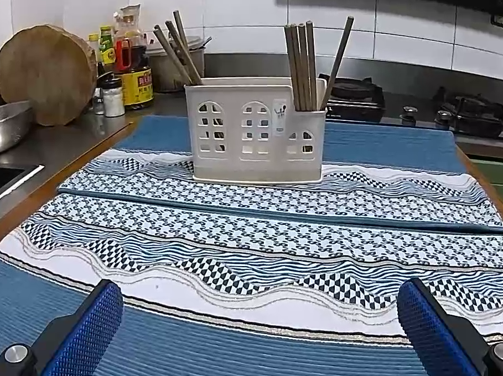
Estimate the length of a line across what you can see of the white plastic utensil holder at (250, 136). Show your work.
True size ≈ 18.7 cm
Opposite edges: (189, 130), (323, 130)
Size in the image = 323 - 189 = 134 px
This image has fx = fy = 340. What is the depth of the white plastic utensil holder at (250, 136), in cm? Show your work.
Depth = focal length × true size / size in the image = 340 × 18.7 / 134 = 47.4 cm
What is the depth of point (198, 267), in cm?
33.8
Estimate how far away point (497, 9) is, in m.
0.911
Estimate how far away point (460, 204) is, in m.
0.428
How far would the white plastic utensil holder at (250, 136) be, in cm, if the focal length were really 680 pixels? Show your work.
Depth = focal length × true size / size in the image = 680 × 18.7 / 134 = 94.9 cm
